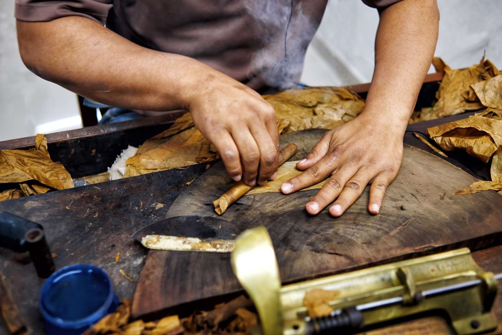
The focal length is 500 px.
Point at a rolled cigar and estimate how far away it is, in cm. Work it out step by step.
Pixel: (246, 188)
Edges: (215, 209), (296, 146)
Size in pixels = sqrt((296 - 215)^2 + (209 - 146)^2) = 103 px
Real size ≈ 13.0 cm
Distance = focal length * real size / size in pixels = 500 * 13.0 / 103 = 63.1 cm
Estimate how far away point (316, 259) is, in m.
0.560
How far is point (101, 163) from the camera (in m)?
0.788
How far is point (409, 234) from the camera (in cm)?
59.0
